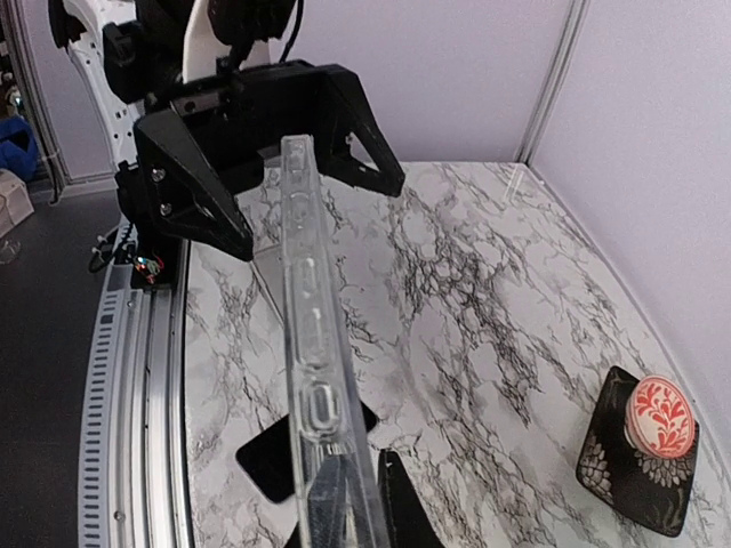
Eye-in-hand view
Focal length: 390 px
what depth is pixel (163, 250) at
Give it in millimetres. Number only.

524

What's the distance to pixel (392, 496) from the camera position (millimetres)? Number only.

71

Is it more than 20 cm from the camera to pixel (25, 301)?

yes

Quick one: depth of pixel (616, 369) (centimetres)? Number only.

44.5

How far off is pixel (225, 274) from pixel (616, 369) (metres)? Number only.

0.555

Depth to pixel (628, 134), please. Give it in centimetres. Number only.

56.6

